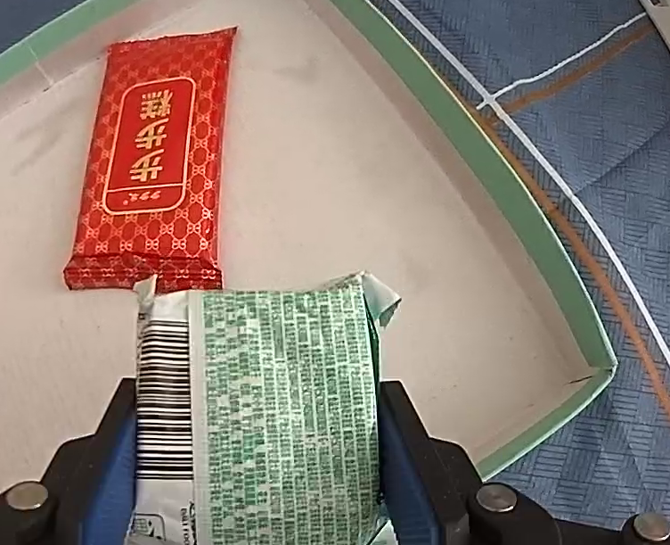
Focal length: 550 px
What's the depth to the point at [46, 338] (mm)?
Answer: Close to 188 mm.
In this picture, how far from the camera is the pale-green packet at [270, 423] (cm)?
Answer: 11 cm.
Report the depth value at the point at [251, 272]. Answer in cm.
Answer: The depth is 19 cm.
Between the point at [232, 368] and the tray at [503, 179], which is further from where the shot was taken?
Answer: I'd go with the tray at [503, 179].
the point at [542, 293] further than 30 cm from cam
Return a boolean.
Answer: false
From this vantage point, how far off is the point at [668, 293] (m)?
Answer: It's about 0.18 m away.
